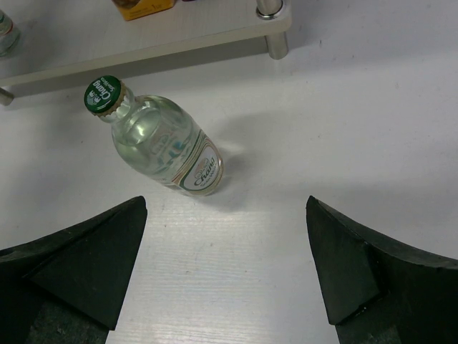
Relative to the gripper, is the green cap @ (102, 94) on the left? yes
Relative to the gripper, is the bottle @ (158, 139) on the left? yes
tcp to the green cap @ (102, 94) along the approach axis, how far Around 6.4 cm to go.
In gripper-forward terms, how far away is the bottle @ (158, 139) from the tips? 6.6 cm ahead.
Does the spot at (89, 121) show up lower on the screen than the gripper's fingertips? No.
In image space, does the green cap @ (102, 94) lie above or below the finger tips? In the image, the green cap @ (102, 94) is above the finger tips.
